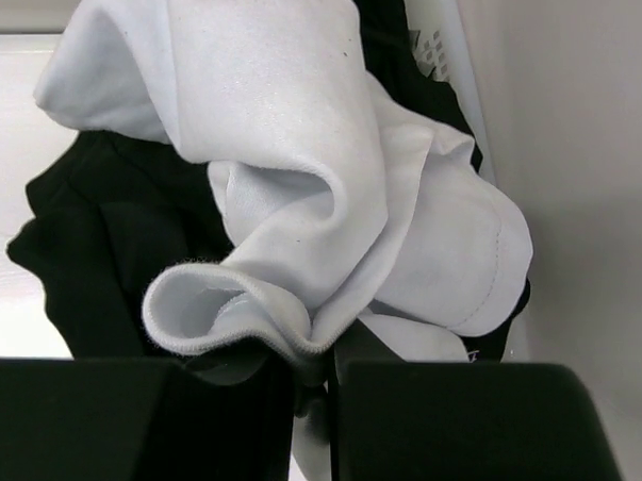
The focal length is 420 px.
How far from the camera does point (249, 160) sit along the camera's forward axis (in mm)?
116

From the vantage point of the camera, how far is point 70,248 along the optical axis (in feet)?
0.75

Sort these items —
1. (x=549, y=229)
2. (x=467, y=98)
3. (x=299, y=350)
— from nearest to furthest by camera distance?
1. (x=299, y=350)
2. (x=549, y=229)
3. (x=467, y=98)

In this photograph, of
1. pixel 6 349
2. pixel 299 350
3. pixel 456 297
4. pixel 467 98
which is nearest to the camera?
pixel 299 350

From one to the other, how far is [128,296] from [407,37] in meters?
0.26

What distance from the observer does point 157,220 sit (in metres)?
0.23

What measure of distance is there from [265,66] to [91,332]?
186mm

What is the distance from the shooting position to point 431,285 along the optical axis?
0.16m

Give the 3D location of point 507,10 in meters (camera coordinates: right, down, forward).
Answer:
(0.132, -0.163, 0.287)

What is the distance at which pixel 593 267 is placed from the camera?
0.764 ft

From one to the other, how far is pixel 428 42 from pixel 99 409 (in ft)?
1.22

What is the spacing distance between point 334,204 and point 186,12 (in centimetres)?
7.3

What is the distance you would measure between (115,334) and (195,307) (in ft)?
0.51

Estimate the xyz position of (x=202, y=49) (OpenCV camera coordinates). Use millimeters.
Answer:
(-34, -55, 120)

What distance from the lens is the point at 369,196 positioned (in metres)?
0.11

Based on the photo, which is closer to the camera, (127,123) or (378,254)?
(378,254)

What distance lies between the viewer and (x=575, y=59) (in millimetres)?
229

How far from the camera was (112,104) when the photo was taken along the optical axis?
178 mm

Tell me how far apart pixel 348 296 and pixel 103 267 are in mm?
169

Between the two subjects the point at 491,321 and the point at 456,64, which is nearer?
the point at 491,321

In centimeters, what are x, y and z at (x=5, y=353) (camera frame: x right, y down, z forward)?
(-26.3, 9.5, 35.3)

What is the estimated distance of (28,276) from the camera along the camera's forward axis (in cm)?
36.3

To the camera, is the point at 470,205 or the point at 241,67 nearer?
the point at 241,67
